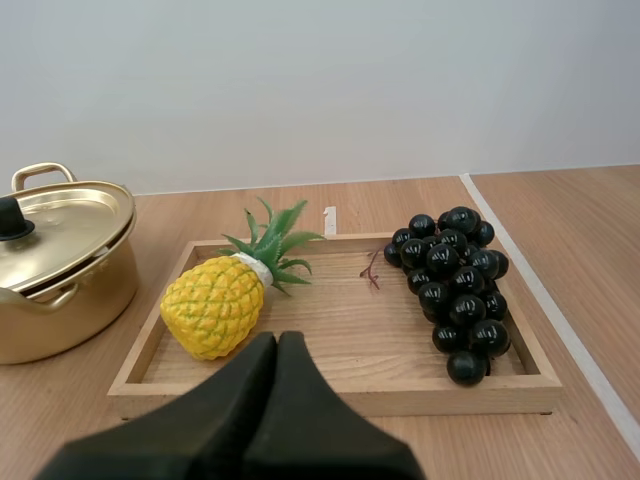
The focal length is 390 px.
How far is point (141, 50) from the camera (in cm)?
39.8
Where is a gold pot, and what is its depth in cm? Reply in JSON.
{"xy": [67, 262], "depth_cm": 25.3}
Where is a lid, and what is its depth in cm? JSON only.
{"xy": [70, 220], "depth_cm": 30.8}
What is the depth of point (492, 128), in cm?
44.1
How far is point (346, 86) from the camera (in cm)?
41.8
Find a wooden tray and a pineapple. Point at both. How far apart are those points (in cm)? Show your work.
Wooden tray: pixel (367, 335), depth ≈ 27.2 cm
Pineapple: pixel (210, 309), depth ≈ 23.3 cm
Offset across the image ≈ 10.2 cm
Depth offset = 27.2 − 23.3 = 3.9 cm
Distance = √(offset across the image² + depth offset²) = √(10.2² + 3.9²) = 10.9 cm
